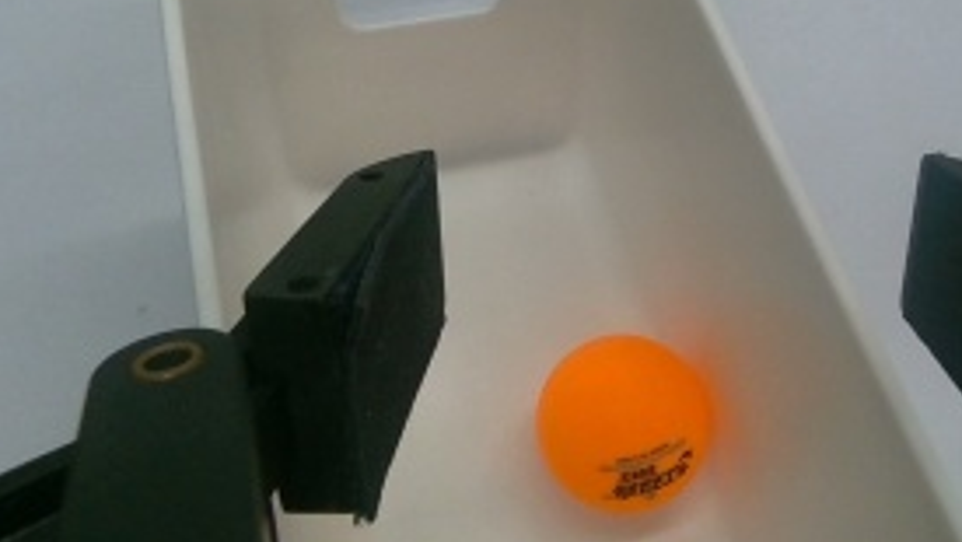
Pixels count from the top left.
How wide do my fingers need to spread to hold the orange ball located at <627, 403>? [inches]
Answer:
~1.6 inches
